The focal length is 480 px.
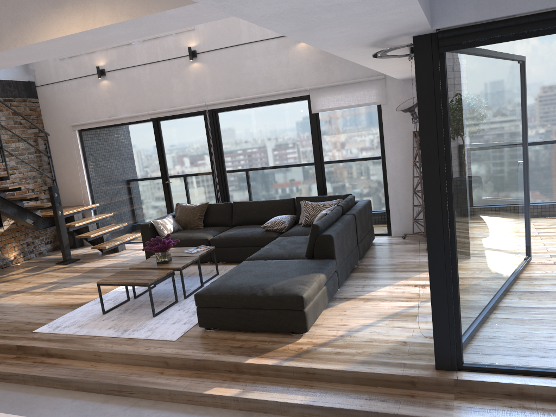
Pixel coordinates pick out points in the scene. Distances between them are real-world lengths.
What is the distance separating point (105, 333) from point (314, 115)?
3998mm

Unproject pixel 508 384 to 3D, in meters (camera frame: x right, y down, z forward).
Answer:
(1.36, 0.99, 2.84)

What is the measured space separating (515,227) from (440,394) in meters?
1.12

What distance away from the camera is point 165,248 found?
5.19 m

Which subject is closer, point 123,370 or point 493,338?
point 493,338

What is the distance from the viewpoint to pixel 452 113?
2772mm

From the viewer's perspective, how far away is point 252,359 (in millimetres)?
3530

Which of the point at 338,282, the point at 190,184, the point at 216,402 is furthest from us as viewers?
the point at 190,184

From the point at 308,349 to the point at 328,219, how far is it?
5.61 ft

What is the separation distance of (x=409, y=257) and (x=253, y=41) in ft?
12.1

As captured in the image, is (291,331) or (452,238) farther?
(291,331)

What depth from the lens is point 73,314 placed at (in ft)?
16.4

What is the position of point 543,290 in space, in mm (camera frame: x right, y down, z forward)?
(1541, 431, 2791)

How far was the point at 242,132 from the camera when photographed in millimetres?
7217

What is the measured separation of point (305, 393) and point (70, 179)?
6.83 meters

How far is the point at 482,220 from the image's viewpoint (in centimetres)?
283

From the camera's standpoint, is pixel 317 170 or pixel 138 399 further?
pixel 317 170

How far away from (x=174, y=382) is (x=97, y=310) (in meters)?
1.87

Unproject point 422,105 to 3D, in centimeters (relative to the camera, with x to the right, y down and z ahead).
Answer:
(83, -64, 279)

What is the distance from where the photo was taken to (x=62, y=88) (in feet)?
26.8

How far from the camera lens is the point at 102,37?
257 cm

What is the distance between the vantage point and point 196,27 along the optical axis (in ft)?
23.1

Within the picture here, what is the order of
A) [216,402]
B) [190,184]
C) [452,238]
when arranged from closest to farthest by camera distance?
[452,238] → [216,402] → [190,184]
